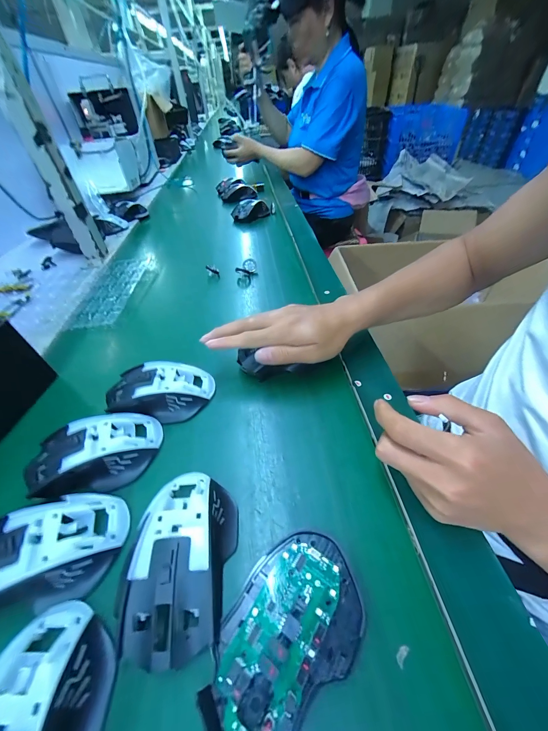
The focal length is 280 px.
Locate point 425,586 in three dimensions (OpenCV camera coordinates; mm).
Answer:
(106, 154, 193)

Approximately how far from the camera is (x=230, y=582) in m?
0.196

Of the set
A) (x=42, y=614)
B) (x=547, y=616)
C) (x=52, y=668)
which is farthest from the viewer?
(x=547, y=616)

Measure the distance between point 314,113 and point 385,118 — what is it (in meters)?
1.520

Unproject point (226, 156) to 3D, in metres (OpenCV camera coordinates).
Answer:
(-0.183, -0.803, 1.064)

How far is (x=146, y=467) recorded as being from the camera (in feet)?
0.855

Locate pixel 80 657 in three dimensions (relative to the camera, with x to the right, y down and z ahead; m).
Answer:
(-0.114, 0.172, 0.163)

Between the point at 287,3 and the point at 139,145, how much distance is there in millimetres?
646

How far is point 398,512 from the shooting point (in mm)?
228

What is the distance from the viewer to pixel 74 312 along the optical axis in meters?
0.455

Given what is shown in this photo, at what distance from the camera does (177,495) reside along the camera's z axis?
9.04 inches

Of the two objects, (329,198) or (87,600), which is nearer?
(87,600)

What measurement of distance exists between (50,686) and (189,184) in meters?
1.258

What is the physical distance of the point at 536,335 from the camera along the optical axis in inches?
10.20

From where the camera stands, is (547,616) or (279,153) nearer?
(547,616)

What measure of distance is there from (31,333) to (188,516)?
42.1cm

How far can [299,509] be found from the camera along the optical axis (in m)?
0.229

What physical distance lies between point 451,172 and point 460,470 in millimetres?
2445

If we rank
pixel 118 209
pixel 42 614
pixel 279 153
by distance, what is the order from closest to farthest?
pixel 42 614 < pixel 118 209 < pixel 279 153

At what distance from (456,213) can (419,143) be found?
2.108 feet

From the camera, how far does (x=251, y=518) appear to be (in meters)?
0.226

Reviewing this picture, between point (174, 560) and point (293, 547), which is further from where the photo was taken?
point (293, 547)

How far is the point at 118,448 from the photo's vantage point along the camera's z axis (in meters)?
0.249
